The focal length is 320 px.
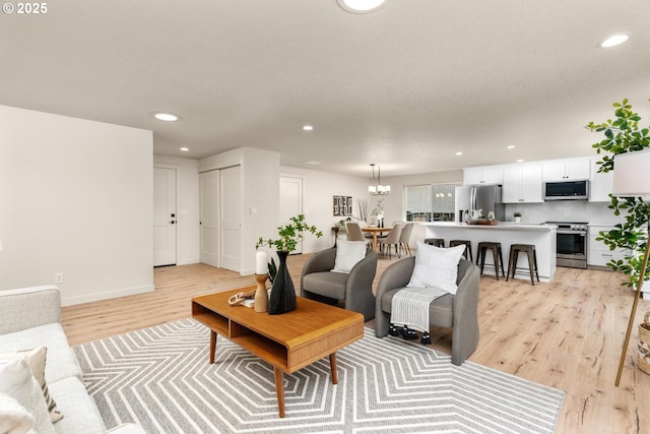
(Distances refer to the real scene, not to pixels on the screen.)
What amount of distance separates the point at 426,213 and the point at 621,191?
24.1 feet

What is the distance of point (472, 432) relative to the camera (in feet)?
5.44

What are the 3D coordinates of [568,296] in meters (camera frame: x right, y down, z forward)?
(3.26, 1.06, 4.25)

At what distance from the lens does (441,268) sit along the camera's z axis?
2.83 m

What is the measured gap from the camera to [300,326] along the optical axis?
1938mm

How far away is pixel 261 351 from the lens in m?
1.93

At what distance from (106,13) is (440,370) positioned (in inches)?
123

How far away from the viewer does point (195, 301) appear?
8.20 feet

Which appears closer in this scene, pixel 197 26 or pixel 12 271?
pixel 197 26

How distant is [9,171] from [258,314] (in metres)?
3.42

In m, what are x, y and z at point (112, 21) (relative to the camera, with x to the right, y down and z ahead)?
(-1.26, -1.15, 1.88)

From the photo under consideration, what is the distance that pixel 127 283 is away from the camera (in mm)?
4262

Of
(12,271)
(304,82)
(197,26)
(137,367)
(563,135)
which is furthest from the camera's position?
(563,135)

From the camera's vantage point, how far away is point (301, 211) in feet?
27.0

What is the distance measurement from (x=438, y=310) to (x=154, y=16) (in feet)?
8.95

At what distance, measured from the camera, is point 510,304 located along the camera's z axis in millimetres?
3875

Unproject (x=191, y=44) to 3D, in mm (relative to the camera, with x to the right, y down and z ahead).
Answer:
(-894, -1156, 2121)

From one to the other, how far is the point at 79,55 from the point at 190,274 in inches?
156

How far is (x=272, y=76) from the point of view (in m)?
2.63

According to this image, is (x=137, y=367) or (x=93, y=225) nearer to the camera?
(x=137, y=367)

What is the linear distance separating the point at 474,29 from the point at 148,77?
8.22 feet

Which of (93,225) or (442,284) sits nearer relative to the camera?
(442,284)

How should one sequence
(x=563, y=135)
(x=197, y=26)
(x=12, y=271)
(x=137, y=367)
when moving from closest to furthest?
(x=197, y=26), (x=137, y=367), (x=12, y=271), (x=563, y=135)
